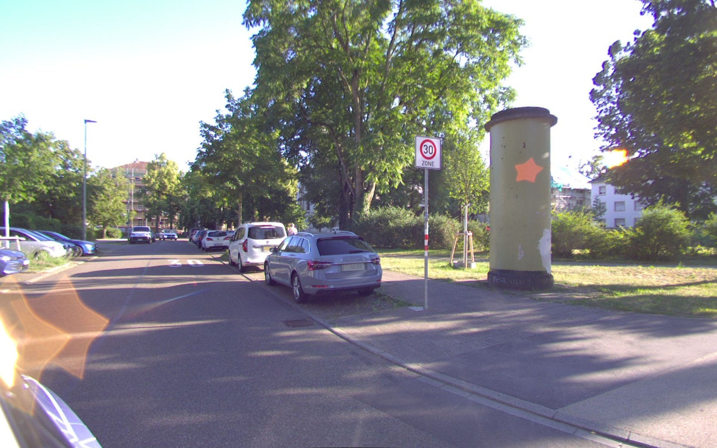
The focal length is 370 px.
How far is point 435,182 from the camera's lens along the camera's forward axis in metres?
35.1

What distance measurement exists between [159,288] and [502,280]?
854 centimetres

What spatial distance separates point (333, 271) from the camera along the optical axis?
726 cm

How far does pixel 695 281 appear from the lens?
953cm

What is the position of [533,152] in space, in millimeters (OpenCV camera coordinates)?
(4199, -1585, 8643)

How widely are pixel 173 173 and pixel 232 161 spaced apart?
65.6m

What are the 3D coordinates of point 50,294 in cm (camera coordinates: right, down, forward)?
(-714, 164, 880)

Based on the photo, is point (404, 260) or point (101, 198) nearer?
point (404, 260)

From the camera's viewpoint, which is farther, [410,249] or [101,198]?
[101,198]

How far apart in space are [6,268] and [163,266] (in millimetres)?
5142

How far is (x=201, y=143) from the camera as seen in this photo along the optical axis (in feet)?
61.7

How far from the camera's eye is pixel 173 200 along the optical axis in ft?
257

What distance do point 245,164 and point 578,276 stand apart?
594 inches

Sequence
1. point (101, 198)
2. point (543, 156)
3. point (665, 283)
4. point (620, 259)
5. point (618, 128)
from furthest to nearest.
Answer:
point (101, 198) > point (618, 128) > point (620, 259) > point (665, 283) > point (543, 156)

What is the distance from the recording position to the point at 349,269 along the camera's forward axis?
24.1ft

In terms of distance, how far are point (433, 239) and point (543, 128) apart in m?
13.2

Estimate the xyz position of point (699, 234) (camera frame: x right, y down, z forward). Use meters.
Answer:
(14.88, 0.50, 16.00)

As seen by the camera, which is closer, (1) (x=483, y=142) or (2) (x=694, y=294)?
(2) (x=694, y=294)

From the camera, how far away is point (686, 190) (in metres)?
45.2

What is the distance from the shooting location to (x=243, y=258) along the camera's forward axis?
1316 centimetres

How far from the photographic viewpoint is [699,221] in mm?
15922

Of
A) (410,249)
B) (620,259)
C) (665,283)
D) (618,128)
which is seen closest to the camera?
(665,283)

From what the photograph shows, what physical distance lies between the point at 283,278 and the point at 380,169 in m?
14.7
